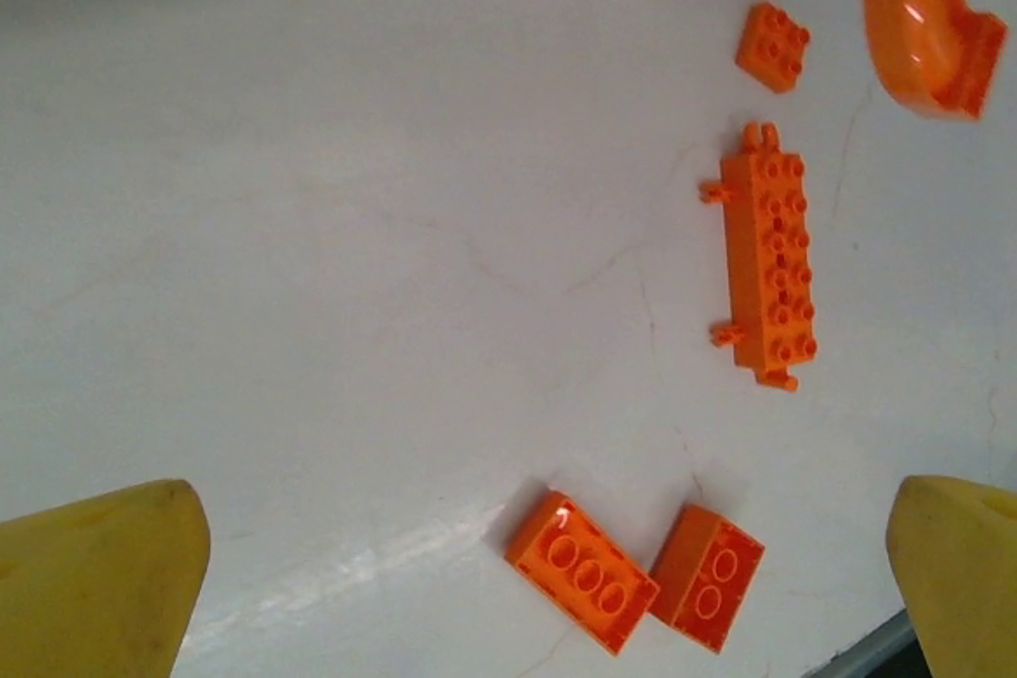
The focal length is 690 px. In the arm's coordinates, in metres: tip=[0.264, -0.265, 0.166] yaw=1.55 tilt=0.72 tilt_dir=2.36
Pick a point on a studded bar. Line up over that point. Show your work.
Studded bar: at (772, 261)
Spot straight below the gripper: (309, 388)
Gap right in the image ≈ 0.193 m
Gap up in the image ≈ 0.043 m
Image right, in the arm's axes = (cos(yaw), sin(yaw)) = (cos(1.55), sin(1.55)) = (0.021, 1.000)
Image up, in the arm's axes = (-sin(yaw), cos(yaw)) = (-1.000, 0.021)
Move = gap right · image right + gap up · image up = 0.193 · (0.021, 1.000) + 0.043 · (-1.000, 0.021) = (-0.039, 0.194) m
New position = tip + move = (0.264, -0.265) + (-0.039, 0.194) = (0.225, -0.071) m
Length of the move = √((-0.039)² + 0.194²) = 0.198 m
Lined up before moving (within 0.02 m)? 0.198 ≥ 0.02, so no
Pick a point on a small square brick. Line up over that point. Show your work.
Small square brick: at (776, 42)
Spot straight below the gripper: (309, 388)
Gap right in the image ≈ 0.202 m
Gap up in the image ≈ 0.144 m
Image right, in the arm's axes = (cos(yaw), sin(yaw)) = (cos(1.55), sin(1.55)) = (0.021, 1.000)
Image up, in the arm's axes = (-sin(yaw), cos(yaw)) = (-1.000, 0.021)
Move = gap right · image right + gap up · image up = 0.202 · (0.021, 1.000) + 0.144 · (-1.000, 0.021) = (-0.140, 0.205) m
New position = tip + move = (0.264, -0.265) + (-0.140, 0.205) = (0.124, -0.060) m
Length of the move = √((-0.140)² + 0.205²) = 0.248 m
Lined up before moving (within 0.02 m)? 0.248 ≥ 0.02, so no
